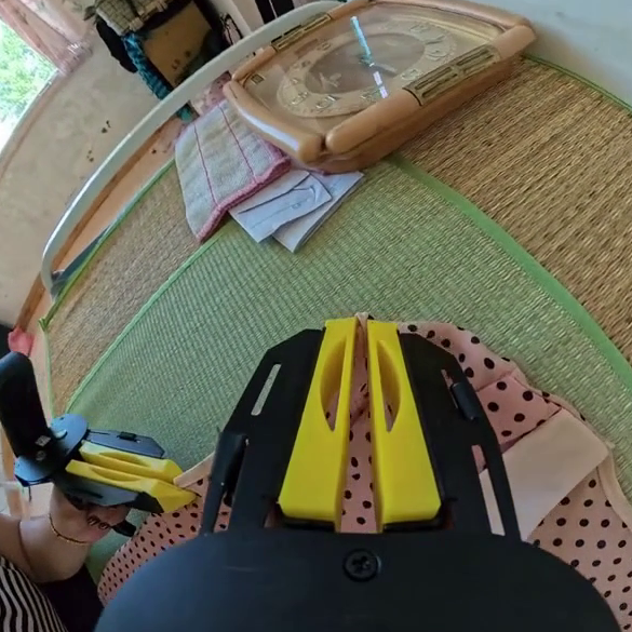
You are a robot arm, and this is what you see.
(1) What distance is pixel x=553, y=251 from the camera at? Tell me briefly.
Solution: Pixel x=553, y=251 appears at a camera distance of 0.179 m.
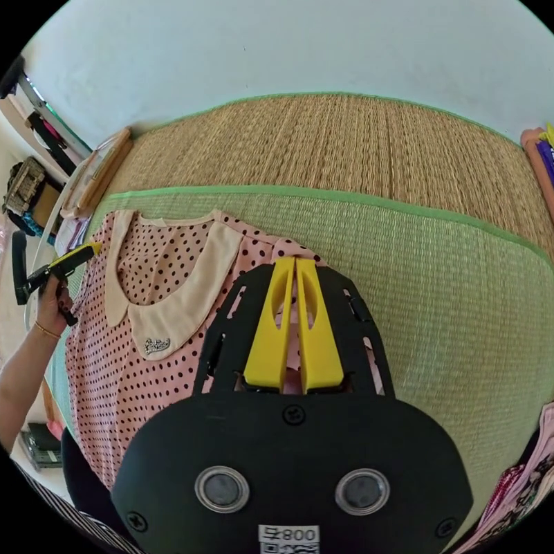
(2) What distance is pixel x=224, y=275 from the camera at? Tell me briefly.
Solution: Pixel x=224, y=275 appears at a camera distance of 0.207 m.
